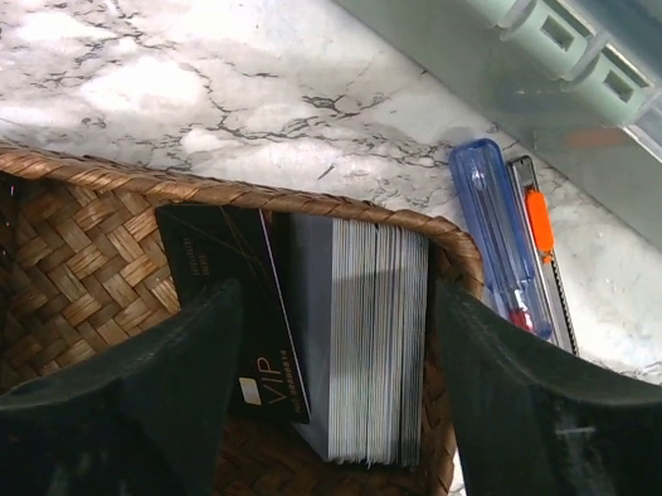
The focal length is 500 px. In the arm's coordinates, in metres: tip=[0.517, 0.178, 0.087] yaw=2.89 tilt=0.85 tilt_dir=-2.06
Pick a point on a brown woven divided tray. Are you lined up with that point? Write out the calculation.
Brown woven divided tray: pixel (59, 275)
Spot straight below the gripper: (329, 286)
Error right in the image ~ -0.095 m
Error up in the image ~ 0.001 m
Image right, in the arm's axes = (cos(yaw), sin(yaw)) = (cos(2.89), sin(2.89)) = (-0.969, 0.249)
Image up, in the arm's axes = (-sin(yaw), cos(yaw)) = (-0.249, -0.969)
Move = error right * image right + error up * image up = -0.095 * (-0.969, 0.249) + 0.001 * (-0.249, -0.969) = (0.092, -0.025) m
New position = tip + move = (0.517, 0.178) + (0.092, -0.025) = (0.609, 0.153) m
Length of the move = sqrt(0.092**2 + (-0.025)**2) = 0.095 m
Lined up (within 0.02 m)? 0.095 >= 0.02, so no
